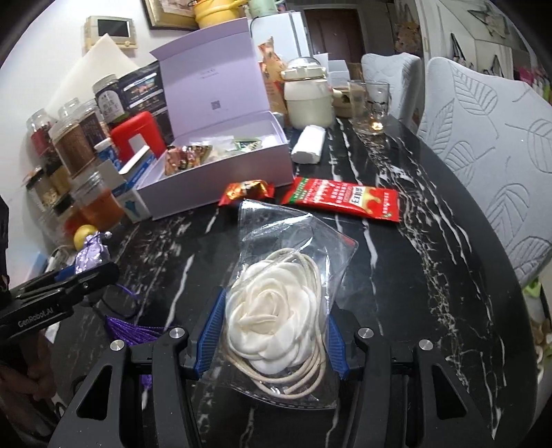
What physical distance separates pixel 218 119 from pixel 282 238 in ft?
1.29

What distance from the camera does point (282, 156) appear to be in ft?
0.83

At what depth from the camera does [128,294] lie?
0.661 feet

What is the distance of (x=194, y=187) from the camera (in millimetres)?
269

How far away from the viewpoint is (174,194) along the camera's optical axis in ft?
0.89

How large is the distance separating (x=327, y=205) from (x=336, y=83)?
75.1 cm

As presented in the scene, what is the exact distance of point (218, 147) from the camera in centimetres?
37.3

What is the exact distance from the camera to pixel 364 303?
0.488ft

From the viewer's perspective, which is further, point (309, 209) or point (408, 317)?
point (309, 209)

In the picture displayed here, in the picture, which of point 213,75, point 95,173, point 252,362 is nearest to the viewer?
point 252,362

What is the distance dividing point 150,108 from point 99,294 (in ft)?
1.45

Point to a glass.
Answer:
[376,107]

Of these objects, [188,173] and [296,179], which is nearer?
[188,173]

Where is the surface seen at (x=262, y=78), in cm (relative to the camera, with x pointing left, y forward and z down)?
(1.9, 36.7, -33.7)

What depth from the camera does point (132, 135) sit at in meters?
0.31

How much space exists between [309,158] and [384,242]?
0.591 feet

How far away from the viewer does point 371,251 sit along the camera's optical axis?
0.593 ft

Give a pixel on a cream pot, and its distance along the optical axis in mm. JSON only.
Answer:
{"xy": [309, 100], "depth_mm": 352}

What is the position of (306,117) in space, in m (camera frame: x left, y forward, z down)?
(-0.072, 0.382, -0.240)

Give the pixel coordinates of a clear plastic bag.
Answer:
(293,248)
